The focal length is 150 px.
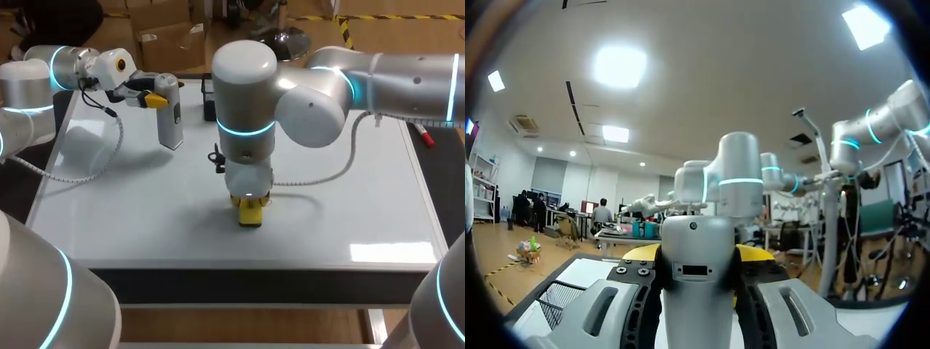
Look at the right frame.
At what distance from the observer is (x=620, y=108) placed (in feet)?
6.983

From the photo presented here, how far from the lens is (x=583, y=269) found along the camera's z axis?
351mm

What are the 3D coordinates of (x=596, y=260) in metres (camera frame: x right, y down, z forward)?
(-0.452, 0.350, 0.484)

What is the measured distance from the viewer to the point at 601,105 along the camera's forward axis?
1.975m

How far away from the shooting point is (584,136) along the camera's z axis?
282.1 centimetres

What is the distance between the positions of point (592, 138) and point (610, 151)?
0.650 m

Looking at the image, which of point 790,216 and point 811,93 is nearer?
point 811,93

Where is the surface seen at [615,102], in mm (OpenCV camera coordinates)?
(-1389, -1252, 1966)

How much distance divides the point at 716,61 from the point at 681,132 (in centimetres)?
172.5

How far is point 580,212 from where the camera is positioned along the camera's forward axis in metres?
3.451

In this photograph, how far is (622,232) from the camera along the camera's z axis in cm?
144.4

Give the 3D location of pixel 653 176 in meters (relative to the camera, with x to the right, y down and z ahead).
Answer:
(-1.579, -0.118, 4.929)

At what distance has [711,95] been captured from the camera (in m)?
1.989

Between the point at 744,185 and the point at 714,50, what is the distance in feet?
5.620

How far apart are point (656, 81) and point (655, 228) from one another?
1847mm

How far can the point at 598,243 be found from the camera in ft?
11.048

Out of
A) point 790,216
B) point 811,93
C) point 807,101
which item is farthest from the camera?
point 790,216

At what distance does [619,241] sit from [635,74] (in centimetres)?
191.4

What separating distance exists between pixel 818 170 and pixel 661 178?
5.185m

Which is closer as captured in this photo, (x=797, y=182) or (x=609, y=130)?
(x=797, y=182)

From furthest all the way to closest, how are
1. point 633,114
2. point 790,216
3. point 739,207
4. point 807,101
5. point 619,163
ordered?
point 619,163
point 790,216
point 633,114
point 807,101
point 739,207

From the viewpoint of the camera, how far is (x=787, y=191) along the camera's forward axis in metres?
0.769

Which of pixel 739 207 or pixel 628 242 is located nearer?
pixel 739 207
